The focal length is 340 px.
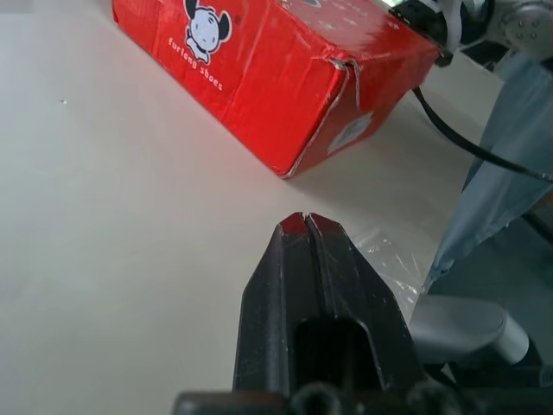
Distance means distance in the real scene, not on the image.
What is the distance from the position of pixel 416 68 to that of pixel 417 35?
0.093 ft

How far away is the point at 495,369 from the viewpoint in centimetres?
38.0

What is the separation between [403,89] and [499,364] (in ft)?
1.103

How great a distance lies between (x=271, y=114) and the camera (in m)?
0.199

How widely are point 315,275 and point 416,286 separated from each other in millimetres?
162

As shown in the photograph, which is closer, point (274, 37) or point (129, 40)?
point (274, 37)

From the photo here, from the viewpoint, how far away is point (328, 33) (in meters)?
0.169

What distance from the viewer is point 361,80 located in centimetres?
17.7

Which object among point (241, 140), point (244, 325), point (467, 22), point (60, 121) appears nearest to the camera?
point (244, 325)

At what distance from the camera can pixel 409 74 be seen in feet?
0.756

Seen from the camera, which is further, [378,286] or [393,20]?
[393,20]

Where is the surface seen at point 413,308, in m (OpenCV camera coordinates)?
(0.078, 0.055, 0.190)

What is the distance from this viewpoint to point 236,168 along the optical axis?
20.9cm

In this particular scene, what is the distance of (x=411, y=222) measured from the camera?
246 millimetres

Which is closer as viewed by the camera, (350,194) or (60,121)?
(60,121)

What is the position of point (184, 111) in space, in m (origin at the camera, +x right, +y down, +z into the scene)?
(-0.059, -0.064, 0.219)

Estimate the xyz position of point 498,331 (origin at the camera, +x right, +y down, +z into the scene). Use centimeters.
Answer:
(25.1, 13.7, 37.6)

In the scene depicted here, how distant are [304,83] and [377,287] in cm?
13.8

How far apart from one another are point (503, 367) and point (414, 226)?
0.265 m

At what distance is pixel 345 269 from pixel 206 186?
0.135 meters

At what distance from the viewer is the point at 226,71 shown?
8.05 inches

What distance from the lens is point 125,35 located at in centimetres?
24.1

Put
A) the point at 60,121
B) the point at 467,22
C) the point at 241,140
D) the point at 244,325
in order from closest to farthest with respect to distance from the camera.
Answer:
the point at 244,325 → the point at 60,121 → the point at 241,140 → the point at 467,22
